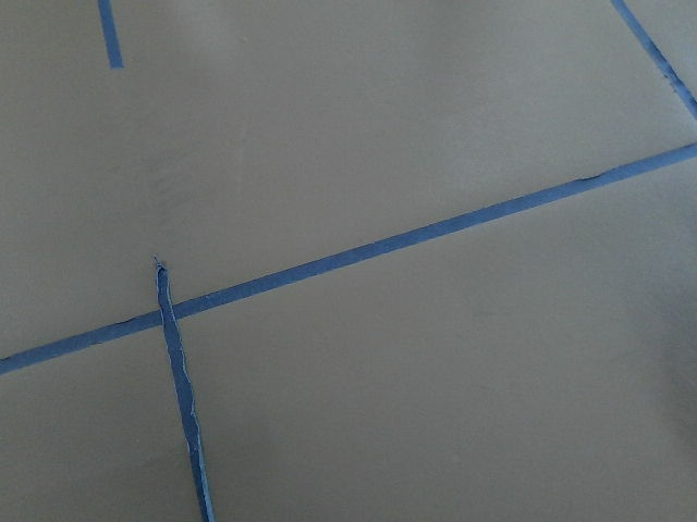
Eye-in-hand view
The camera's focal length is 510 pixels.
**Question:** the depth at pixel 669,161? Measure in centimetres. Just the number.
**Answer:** 36.0

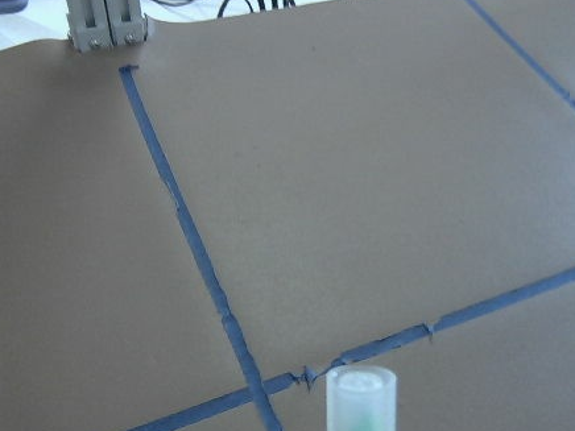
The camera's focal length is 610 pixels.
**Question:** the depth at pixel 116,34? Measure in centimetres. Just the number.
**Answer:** 58.8

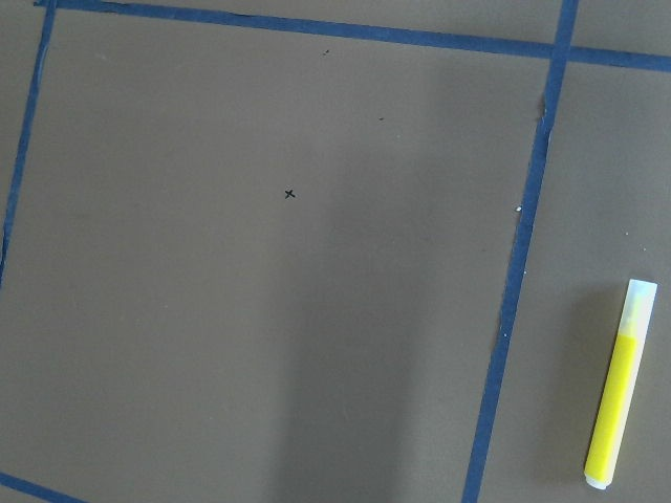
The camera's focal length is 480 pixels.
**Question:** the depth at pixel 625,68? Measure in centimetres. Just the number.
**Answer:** 31.5

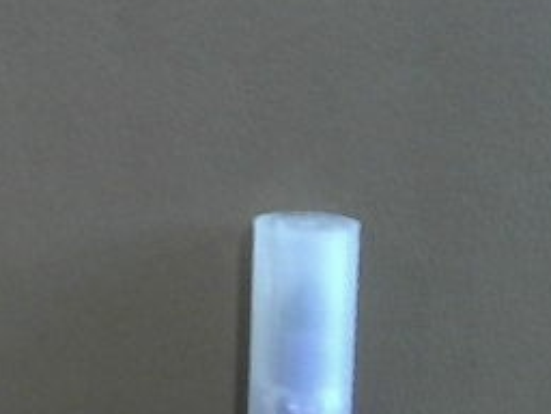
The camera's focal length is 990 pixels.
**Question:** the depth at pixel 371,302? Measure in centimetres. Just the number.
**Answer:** 16.3

